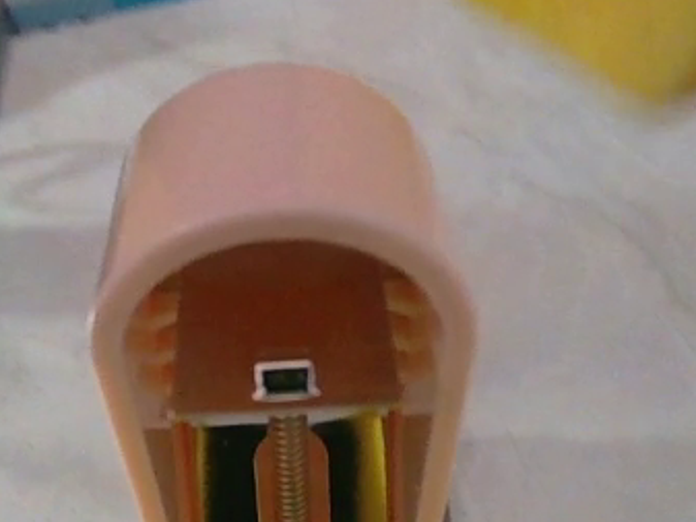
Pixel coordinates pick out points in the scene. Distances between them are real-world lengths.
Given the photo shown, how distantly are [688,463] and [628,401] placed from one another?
3.4 centimetres

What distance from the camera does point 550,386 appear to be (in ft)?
1.148

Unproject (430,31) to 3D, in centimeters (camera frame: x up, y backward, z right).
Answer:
(15.1, -55.8, 5.3)

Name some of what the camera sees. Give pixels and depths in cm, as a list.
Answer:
- small pink stapler (271, 188): 5.1 cm

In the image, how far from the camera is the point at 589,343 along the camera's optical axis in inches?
14.33

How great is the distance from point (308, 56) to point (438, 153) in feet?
0.457

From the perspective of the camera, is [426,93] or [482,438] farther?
[426,93]

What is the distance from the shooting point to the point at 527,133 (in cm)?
47.1

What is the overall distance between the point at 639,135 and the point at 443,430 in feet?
1.433

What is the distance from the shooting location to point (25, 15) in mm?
700

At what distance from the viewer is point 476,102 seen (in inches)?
19.61

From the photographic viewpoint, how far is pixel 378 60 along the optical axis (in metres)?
0.542

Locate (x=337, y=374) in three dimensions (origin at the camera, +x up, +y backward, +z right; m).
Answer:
(-0.008, -0.059, -0.001)

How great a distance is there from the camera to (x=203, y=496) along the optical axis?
0.216 ft

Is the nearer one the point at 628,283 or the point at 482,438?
the point at 482,438

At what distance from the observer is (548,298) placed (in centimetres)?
38.5

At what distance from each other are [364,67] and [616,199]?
0.635 feet
